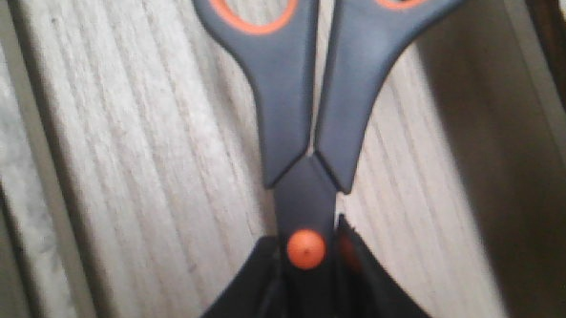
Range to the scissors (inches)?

4.3 inches

